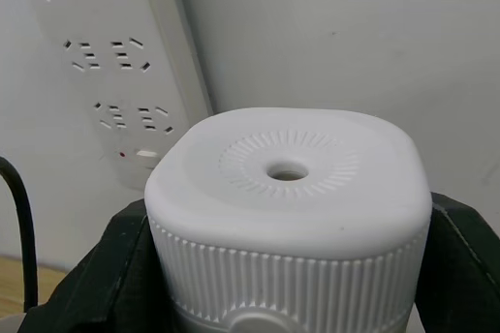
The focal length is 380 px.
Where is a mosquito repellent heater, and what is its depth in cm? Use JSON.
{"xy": [288, 215], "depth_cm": 6.3}
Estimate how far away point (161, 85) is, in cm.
20.2
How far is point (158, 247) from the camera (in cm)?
7.2
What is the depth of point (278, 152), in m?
0.087
